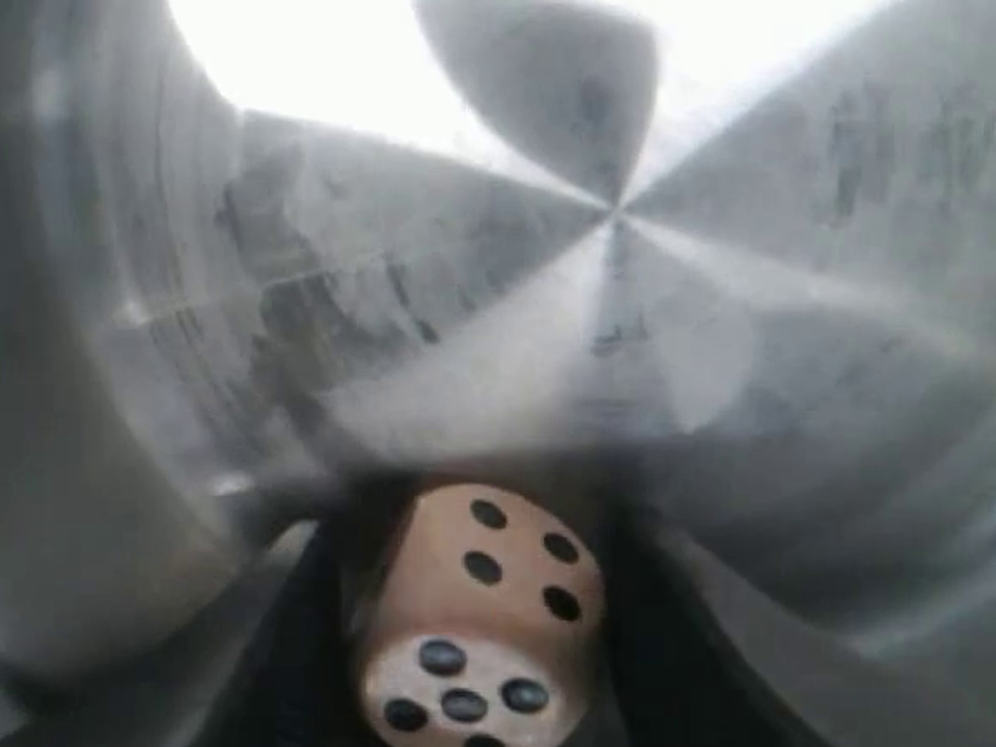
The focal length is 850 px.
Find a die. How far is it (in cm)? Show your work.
Pixel: (478, 628)
Endpoints: (361, 611), (597, 650)
Span in pixels = sqrt((597 - 361)^2 + (650 - 611)^2) = 239 px
Physical span: about 3.1 cm
Depth = focal length * physical span / span in pixels = 850 * 3.1 / 239 = 11.0 cm
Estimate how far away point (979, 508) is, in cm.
12.4
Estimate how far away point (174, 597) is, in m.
0.12
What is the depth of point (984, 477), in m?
0.12
